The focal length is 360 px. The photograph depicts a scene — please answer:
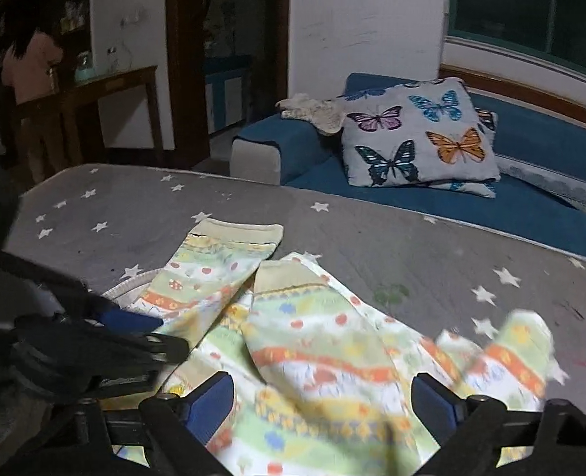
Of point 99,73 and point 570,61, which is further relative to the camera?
point 99,73

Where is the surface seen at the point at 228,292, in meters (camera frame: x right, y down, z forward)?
(-0.054, 0.044, 0.298)

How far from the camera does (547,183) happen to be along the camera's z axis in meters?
1.378

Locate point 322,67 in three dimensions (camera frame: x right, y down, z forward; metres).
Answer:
(0.141, -0.920, 1.802)

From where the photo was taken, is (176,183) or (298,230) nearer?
(298,230)

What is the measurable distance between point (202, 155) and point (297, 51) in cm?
117.1

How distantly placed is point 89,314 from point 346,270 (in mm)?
230

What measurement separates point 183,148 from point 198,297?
2393 millimetres

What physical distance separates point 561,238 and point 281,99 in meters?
1.588

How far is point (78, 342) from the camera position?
5.43 inches

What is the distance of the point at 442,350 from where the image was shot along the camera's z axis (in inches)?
9.69

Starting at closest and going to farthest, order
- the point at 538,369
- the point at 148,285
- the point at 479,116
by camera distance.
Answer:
the point at 538,369 → the point at 148,285 → the point at 479,116

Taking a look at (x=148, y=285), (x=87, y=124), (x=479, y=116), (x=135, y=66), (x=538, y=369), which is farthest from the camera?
(x=87, y=124)

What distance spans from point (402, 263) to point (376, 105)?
1227 millimetres

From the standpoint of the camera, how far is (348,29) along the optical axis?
1.650m

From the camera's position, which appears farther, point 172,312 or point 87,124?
point 87,124

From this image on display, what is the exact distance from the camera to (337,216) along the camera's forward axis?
434mm

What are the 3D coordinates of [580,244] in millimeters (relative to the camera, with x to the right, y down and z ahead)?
(1064, -18, 1047)

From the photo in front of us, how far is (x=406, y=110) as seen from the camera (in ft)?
4.452

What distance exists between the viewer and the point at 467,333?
0.269 metres

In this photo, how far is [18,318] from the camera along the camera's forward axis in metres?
0.134

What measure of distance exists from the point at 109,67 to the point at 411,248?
2.796 metres

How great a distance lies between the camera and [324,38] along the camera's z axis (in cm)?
172.1
